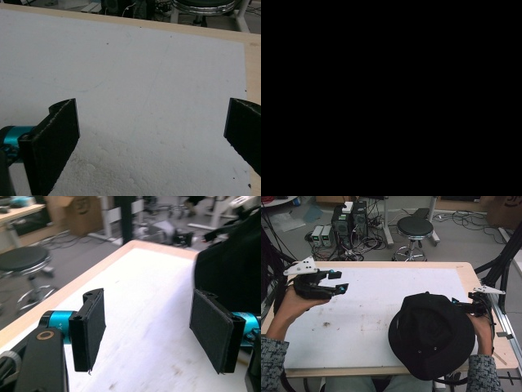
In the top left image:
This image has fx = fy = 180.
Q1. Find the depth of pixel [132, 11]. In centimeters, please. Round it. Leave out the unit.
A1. 154

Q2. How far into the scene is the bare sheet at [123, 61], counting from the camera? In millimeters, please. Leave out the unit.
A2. 291

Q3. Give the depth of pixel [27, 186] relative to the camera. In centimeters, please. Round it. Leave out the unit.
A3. 17

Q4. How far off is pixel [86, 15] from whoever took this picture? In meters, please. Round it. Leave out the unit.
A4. 0.43

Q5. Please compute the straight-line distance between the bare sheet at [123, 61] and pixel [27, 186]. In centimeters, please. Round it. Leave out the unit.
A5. 21

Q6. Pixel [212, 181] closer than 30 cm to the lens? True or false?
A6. True.

